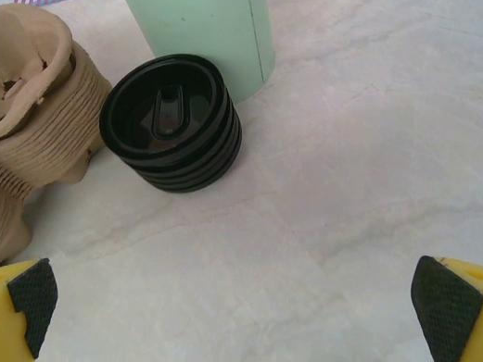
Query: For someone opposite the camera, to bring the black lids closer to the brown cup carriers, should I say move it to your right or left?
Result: right
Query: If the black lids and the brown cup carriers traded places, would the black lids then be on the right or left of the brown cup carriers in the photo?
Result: left
